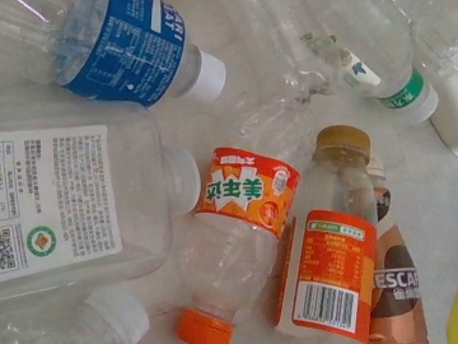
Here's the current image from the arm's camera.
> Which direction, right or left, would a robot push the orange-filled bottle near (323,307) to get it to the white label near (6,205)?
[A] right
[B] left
B
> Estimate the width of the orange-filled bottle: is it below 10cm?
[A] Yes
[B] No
A
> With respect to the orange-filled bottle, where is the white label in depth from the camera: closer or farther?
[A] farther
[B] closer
B
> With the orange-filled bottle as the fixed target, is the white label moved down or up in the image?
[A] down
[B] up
A
